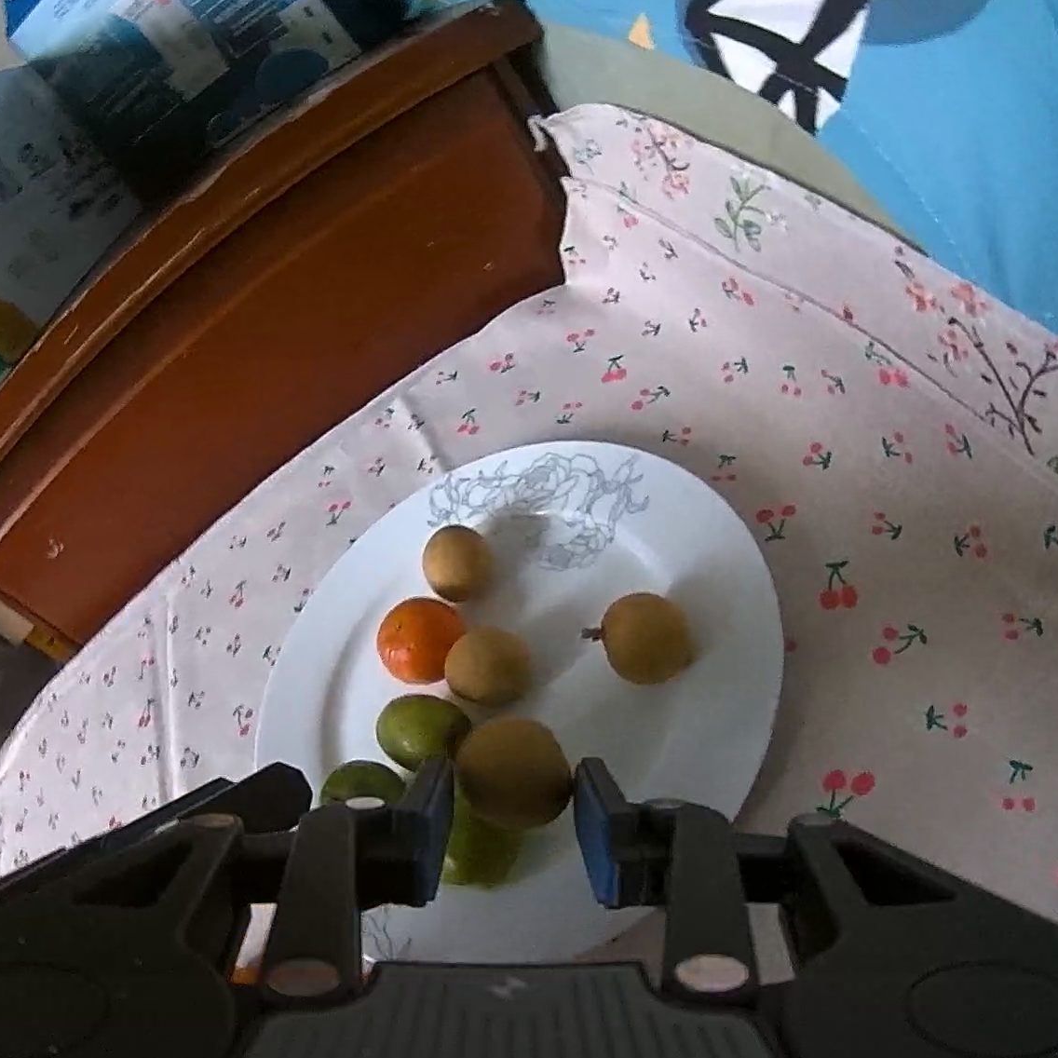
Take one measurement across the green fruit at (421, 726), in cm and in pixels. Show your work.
Real size: about 2.5 cm
Endpoints: (396, 762), (441, 699)
Apparent size = sqrt((441 - 396)^2 + (762 - 699)^2) = 77 px
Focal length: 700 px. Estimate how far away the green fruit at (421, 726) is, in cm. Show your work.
Distance from the camera = focal length * real size / apparent size = 700 * 2.5 / 77 = 22.7 cm
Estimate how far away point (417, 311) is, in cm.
35.0
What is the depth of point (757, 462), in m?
0.240
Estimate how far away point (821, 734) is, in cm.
17.9
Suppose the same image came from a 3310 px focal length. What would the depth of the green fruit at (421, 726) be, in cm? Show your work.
Distance from the camera = focal length * real size / apparent size = 3310 * 2.5 / 77 = 107.5 cm
